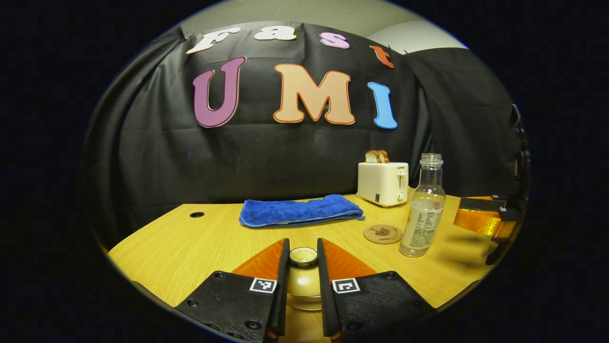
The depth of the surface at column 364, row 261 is 18.9 cm.
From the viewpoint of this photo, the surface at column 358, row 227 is 32.1 cm away.
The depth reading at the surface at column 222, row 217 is 39.4 cm.
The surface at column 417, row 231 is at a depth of 16.2 cm.
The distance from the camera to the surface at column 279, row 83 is 48.8 cm.
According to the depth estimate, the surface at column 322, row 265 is 9.1 cm from the camera.
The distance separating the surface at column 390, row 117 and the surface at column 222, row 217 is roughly 83.2 cm.
